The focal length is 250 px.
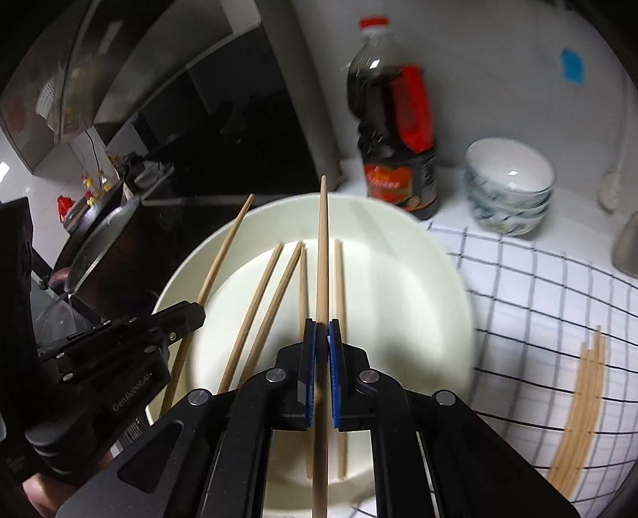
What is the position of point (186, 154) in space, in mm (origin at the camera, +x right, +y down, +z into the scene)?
(-298, -262, 443)

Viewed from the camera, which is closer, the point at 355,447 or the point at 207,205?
the point at 355,447

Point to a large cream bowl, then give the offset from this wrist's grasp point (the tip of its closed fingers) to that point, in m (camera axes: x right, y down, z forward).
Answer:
[431, 279], offset (0.094, -0.031, 0.066)

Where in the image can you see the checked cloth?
[538,302]

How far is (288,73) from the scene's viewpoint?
234mm

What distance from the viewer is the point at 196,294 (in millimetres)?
269

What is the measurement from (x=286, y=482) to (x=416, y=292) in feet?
0.671

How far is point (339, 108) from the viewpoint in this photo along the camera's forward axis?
0.322 meters

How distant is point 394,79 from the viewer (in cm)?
18.0

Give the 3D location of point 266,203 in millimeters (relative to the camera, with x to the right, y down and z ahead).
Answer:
(-101, -128, 441)

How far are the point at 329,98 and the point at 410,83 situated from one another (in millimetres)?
182

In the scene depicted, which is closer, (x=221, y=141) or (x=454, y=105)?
(x=454, y=105)

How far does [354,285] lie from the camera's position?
244mm

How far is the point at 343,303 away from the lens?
0.768 ft

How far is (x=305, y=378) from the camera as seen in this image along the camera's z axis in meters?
0.079

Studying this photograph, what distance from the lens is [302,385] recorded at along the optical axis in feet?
0.249

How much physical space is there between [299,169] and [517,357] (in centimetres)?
37.3

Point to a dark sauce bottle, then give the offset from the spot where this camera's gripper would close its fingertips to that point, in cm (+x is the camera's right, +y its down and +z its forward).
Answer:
[393, 131], offset (8.0, -19.2, 10.3)

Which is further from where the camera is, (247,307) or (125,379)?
(247,307)

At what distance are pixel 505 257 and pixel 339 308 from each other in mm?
198
